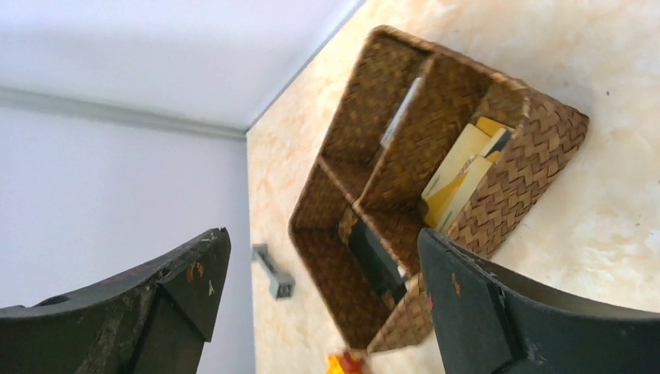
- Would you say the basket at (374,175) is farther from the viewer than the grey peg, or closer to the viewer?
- Closer
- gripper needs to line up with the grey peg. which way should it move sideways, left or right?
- Left
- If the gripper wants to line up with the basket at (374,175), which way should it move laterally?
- Right
